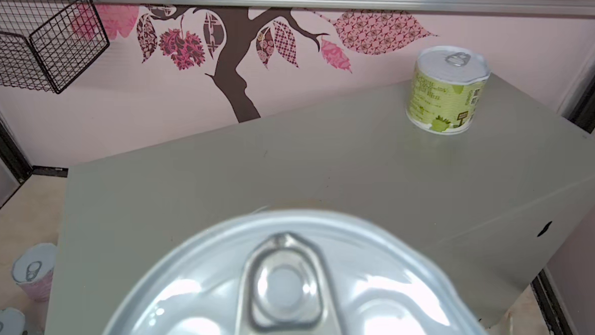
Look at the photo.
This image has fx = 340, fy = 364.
Query: how wide is the yellow can at pixel (450, 78), more than 12 cm? Answer yes or no.
Result: No
Query: Please estimate the real-world length of the yellow can at pixel (450, 78), taking its longest visible dimension. Measure in cm.
Result: 9.5
Query: Range to the yellow can at pixel (450, 78), in cm?
Result: 34.0
